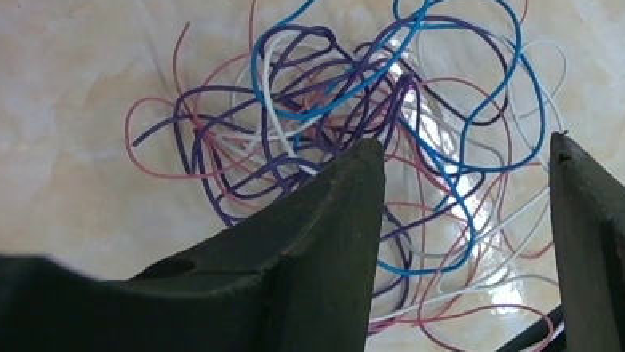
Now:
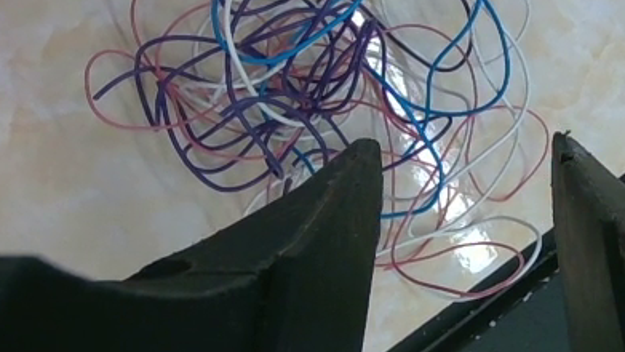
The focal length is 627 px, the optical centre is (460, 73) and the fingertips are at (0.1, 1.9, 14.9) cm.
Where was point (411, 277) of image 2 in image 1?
[437, 339]
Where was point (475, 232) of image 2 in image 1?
[505, 289]
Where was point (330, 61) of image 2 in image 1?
[365, 112]
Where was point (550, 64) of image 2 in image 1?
[586, 118]
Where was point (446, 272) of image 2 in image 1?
[474, 331]
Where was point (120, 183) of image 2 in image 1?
[153, 229]
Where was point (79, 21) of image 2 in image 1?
[122, 67]
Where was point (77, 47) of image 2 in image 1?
[120, 92]
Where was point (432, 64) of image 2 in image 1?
[467, 118]
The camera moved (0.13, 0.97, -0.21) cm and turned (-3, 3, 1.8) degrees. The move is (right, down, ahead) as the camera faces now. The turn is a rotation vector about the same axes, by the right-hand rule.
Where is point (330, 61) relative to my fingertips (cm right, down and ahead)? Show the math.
In image 1: (365, 112)
Lens distortion: small
Without the rotation = (365, 112) rotated by (3, -3, -1.8) degrees = (332, 83)
Disparity in y = 83 - 61 = 22 px
Pixels from centre = 83 - 73 = 10 px
Depth = (focal length · move down - pixels from centre · move ahead) / disparity = (627 · 0.97 - 10 · (-0.21)) / 22 = (608.19 - (-2.1)) / 22 = 610.29 / 22 = 27.7 cm
Right of the camera = (x - centre x) · depth / focal length = (330 - 460) · 27.7 / 627 = -5.7 cm
Down from the camera = (y - centre y) · depth / focal length = (61 - 73) · 27.7 / 627 = -0.5 cm
From the fingertips = (right, down, depth) - fingertips = (-5.7, -0.5, 27.7) - (0.1, 1.9, 14.9) = (-5.8, -2.4, 12.8) cm
Would closing now pinch that exact spot? no
